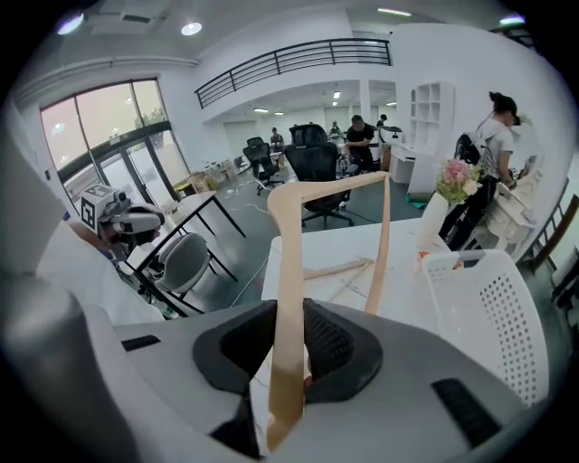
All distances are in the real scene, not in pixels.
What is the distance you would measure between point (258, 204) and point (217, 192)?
7.148 feet

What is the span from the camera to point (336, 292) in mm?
361

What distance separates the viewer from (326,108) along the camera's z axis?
12.791 ft

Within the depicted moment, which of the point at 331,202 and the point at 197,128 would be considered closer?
the point at 331,202

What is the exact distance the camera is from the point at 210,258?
1.077m

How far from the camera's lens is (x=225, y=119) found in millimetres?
4015

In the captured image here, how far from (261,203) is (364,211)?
178.9 cm

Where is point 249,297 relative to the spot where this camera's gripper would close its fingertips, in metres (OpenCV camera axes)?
(-0.382, 0.557, 1.083)

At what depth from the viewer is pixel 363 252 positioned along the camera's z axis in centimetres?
43.9

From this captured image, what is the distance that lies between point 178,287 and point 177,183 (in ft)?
14.919

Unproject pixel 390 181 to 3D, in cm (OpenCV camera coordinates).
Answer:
(202.9, -105.7, 233.2)

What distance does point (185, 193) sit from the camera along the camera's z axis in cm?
369.1

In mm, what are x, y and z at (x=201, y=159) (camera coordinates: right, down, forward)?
(-3125, -2579, 3962)

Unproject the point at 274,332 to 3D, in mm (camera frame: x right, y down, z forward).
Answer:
(-13, 79, 95)

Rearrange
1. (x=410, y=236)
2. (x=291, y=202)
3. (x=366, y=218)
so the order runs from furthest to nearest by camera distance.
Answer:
(x=366, y=218) → (x=410, y=236) → (x=291, y=202)

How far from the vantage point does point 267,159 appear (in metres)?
2.404

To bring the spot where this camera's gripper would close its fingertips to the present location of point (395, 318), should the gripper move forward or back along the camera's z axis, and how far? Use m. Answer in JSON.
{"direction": "forward", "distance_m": 0.154}

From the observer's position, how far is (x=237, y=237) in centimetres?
191.8

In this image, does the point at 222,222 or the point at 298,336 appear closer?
the point at 298,336

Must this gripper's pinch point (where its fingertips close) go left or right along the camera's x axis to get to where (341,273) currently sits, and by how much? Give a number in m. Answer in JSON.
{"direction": "right", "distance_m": 0.165}

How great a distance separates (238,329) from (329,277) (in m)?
0.379

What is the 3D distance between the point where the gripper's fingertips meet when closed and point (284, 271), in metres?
0.021

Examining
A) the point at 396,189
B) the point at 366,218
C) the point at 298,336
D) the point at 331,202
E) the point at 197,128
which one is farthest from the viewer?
the point at 197,128

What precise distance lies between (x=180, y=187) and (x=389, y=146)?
229.90 inches

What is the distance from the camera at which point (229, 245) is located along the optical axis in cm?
181.7

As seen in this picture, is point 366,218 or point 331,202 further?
point 366,218

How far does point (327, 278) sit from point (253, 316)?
36.3 centimetres
